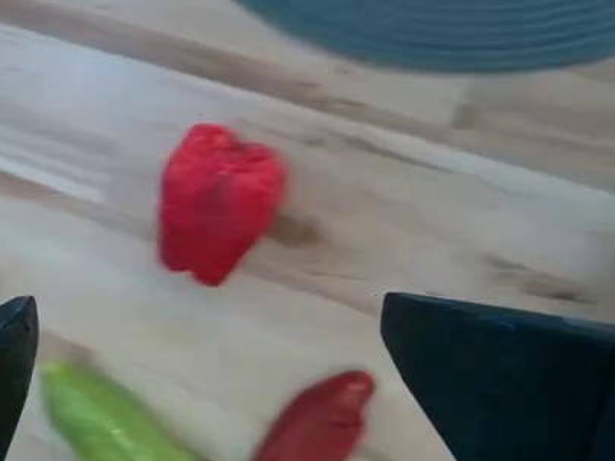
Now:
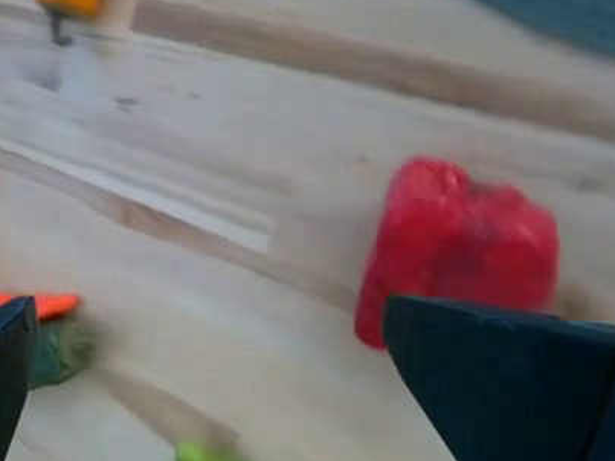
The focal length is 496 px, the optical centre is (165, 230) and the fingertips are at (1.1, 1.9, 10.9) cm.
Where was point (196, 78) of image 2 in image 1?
[39, 60]
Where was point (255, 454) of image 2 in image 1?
[106, 365]
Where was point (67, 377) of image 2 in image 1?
out of view
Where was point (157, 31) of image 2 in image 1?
[3, 18]
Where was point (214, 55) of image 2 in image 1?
[52, 41]
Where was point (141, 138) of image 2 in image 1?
out of view
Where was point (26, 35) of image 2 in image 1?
out of view
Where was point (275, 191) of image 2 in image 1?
[104, 153]
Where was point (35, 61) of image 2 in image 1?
out of view
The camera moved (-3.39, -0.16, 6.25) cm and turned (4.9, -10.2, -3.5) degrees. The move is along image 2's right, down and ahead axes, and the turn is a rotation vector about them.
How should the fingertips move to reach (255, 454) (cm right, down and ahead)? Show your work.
Same point in image 1: (106, 365)
Lens distortion: small
With the camera's turn undone = (106, 365) rotated by (-4.9, 10.2, 3.5) degrees = (185, 409)
Parallax in x = 185 - 255 = -70 px
Pixels from centre = 185 - 165 = 20 px
Depth = (focal length * move right - pixels from centre * move ahead) / parallax = (496 * (-3.39) - 20 * 6.25) / (-70) = (-1681.44 - 125) / (-70) = -1806.44 / (-70) = 25.8 cm
Right of the camera = (x - centre x) * depth / focal length = (255 - 165) * 25.8 / 496 = 4.7 cm
Down from the camera = (y - centre y) * depth / focal length = (454 - 230) * 25.8 / 496 = 11.7 cm
Offset = (right, down, depth) - fingertips = (4.7, 11.7, 25.8) - (1.1, 1.9, 10.9) = (3.6, 9.8, 14.9) cm
Between the fingers? no
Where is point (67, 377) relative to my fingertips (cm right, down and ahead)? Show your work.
Same point in image 1: out of view, so can't triangulate
Depth by eye ~ 27.8 cm
Right of the camera = (x - centre x) * depth / focal length = (67 - 165) * 27.8 / 496 = -5.5 cm
Down from the camera = (y - centre y) * depth / focal length = (377 - 230) * 27.8 / 496 = 8.2 cm
Offset = (right, down, depth) - fingertips = (-5.5, 8.2, 27.8) - (1.1, 1.9, 10.9) = (-6.6, 6.3, 16.9) cm
Between the fingers? no
